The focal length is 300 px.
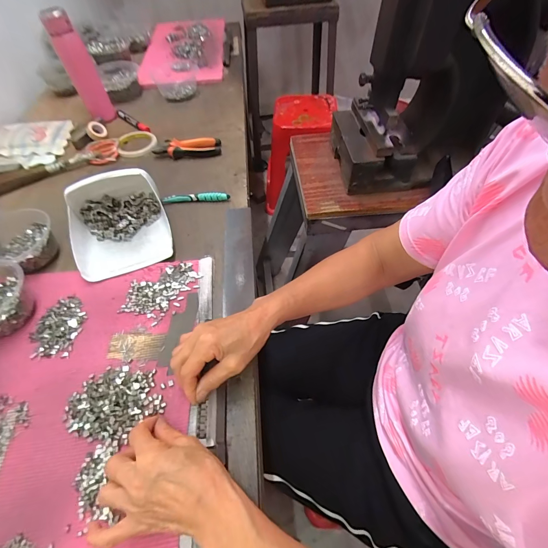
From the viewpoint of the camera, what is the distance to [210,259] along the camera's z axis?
493 mm

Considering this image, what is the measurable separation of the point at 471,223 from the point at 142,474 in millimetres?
375

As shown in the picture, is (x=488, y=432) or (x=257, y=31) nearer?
(x=488, y=432)

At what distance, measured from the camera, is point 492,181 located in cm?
25.5

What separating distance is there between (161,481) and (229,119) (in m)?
0.748

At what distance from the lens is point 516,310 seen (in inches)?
8.41

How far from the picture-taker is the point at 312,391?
0.561 metres

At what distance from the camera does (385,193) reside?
2.069ft

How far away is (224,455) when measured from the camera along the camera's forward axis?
326 millimetres

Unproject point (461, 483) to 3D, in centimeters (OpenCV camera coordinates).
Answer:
(15.7, 17.6, 25.1)

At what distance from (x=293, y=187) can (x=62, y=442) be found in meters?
0.749

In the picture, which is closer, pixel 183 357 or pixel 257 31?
pixel 183 357

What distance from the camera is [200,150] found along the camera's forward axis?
2.210 feet

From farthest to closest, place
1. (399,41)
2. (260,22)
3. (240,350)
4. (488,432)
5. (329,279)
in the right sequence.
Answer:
(260,22) → (399,41) → (329,279) → (240,350) → (488,432)

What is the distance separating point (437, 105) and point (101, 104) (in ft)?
2.766

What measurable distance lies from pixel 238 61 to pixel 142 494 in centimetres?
118.2

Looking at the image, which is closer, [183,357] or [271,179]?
[183,357]

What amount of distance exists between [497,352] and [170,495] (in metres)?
0.291

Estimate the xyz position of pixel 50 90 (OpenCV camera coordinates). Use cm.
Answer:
(-65.9, -54.0, 88.3)

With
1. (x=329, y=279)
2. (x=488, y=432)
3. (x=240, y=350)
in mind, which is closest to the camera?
(x=488, y=432)

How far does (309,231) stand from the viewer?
651 millimetres

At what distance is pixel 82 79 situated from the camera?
2.470 ft

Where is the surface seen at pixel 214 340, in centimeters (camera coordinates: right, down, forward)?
(-6.5, 7.3, 32.7)
